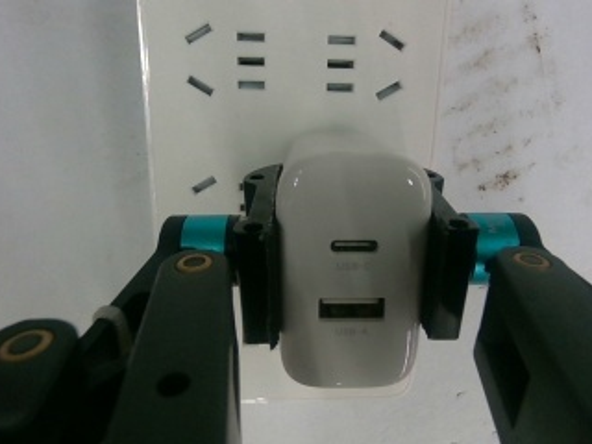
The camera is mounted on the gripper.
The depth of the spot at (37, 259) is 0.156 meters.
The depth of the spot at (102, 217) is 0.152 meters.
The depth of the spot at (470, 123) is 0.147 meters.
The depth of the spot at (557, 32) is 0.139 meters.
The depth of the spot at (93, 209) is 0.151 meters.
